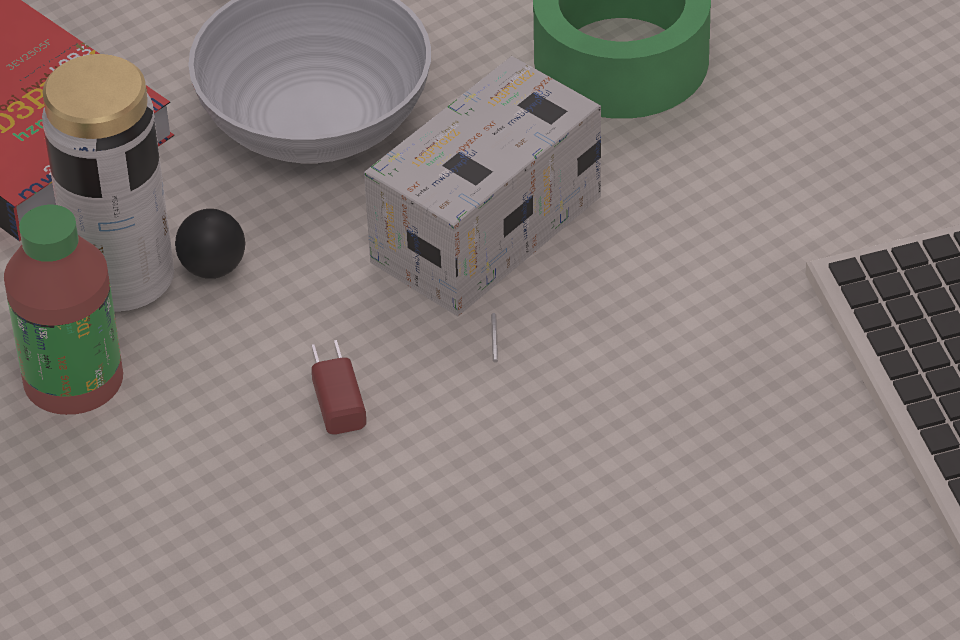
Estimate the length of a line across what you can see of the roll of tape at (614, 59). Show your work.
True size ≈ 10.4 cm
Endpoints: (534, 59), (708, 59)
Size in the image = 708 − 534 = 174 px
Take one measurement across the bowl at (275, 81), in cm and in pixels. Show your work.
True size ≈ 13.8 cm
Endpoints: (192, 81), (425, 81)
Size in the image = 425 − 192 = 233 px
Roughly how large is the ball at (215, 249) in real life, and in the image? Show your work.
True size ≈ 3.9 cm
Endpoints: (185, 219), (234, 268)
Size in the image = √((234 − 185)² + (268 − 219)²) = 69 px
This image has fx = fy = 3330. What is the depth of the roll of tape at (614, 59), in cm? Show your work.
Depth = focal length × true size ÷ size in the image = 3330 × 10.4 ÷ 174 = 199.0 cm
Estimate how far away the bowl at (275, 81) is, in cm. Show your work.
Depth = focal length × true size ÷ size in the image = 3330 × 13.8 ÷ 233 = 197.2 cm
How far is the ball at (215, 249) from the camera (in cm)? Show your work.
Depth = focal length × true size ÷ size in the image = 3330 × 3.9 ÷ 69 = 188.2 cm
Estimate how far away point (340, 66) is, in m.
2.013
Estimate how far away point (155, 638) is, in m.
1.722
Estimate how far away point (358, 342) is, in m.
1.864
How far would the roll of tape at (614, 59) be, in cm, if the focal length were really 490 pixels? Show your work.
Depth = focal length × true size ÷ size in the image = 490 × 10.4 ÷ 174 = 29.3 cm
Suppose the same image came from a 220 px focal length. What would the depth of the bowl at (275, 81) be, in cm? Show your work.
Depth = focal length × true size ÷ size in the image = 220 × 13.8 ÷ 233 = 13.0 cm
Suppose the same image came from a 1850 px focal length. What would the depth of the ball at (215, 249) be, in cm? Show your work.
Depth = focal length × true size ÷ size in the image = 1850 × 3.9 ÷ 69 = 104.6 cm
